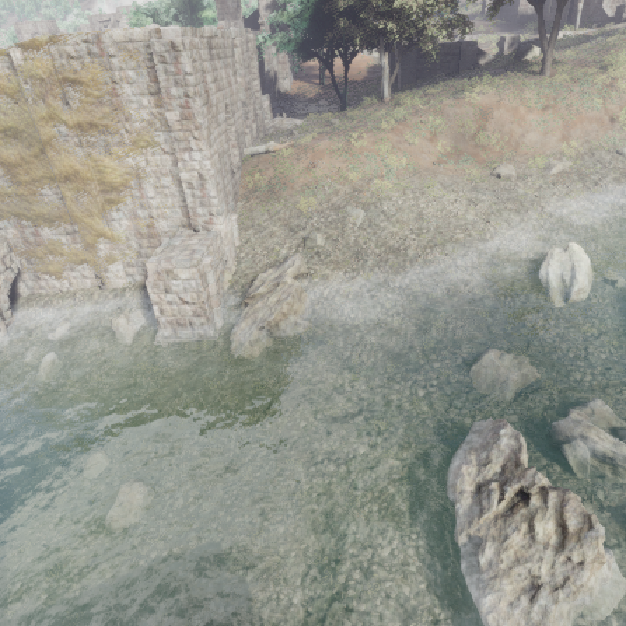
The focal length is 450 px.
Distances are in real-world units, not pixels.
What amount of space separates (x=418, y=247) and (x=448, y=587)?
521 inches

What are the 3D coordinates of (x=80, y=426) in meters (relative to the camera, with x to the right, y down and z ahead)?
(-7.67, 3.74, 14.77)

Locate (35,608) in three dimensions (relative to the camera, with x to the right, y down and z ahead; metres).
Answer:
(-6.39, 6.81, 10.32)

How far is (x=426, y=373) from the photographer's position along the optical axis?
14190 millimetres

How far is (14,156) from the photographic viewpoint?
17.1 meters

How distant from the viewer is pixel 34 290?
20.4 metres

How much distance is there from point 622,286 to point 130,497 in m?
18.0

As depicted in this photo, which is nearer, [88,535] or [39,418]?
[88,535]

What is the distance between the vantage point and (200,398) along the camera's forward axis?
14.8 meters

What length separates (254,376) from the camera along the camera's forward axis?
15.2 meters

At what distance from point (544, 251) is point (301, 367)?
1142 centimetres

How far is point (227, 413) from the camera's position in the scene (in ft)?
46.4

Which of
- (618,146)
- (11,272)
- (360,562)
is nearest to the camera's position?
(360,562)

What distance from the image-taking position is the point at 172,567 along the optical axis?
10513mm

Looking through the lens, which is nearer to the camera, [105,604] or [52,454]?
[105,604]

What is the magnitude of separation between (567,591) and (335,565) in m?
4.54

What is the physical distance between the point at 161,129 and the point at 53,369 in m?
9.94

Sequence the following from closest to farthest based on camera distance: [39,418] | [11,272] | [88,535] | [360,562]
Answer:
1. [360,562]
2. [88,535]
3. [39,418]
4. [11,272]

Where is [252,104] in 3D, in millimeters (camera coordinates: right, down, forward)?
(-3855, -13357, 28608)

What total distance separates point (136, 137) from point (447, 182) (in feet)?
48.1

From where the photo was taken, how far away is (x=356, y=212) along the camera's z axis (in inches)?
822

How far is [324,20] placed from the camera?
29165mm

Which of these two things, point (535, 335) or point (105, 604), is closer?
point (105, 604)
